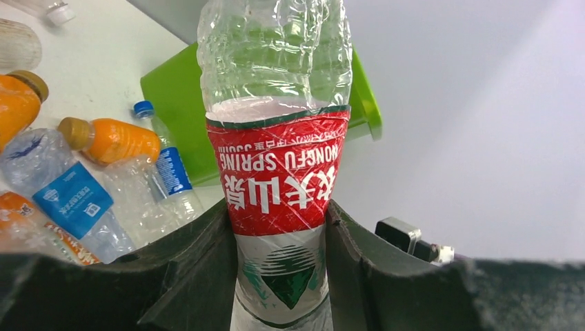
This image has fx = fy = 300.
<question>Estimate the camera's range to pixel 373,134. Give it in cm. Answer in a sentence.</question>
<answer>Pixel 373,134 is at a depth of 53.1 centimeters.</answer>
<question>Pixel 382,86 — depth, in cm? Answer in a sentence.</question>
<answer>Looking through the camera, pixel 382,86 is about 77.7 centimeters away.</answer>
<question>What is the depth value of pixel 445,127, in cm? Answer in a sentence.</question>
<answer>Looking through the camera, pixel 445,127 is about 72.7 centimeters away.</answer>
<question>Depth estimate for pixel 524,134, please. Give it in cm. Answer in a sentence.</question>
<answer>Seen from the camera, pixel 524,134 lies at a depth of 67.7 centimeters.</answer>
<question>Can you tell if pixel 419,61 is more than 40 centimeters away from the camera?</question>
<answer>Yes.</answer>
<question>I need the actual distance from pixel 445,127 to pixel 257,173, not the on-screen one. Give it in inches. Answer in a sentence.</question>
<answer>The distance from pixel 445,127 to pixel 257,173 is 29.3 inches.</answer>
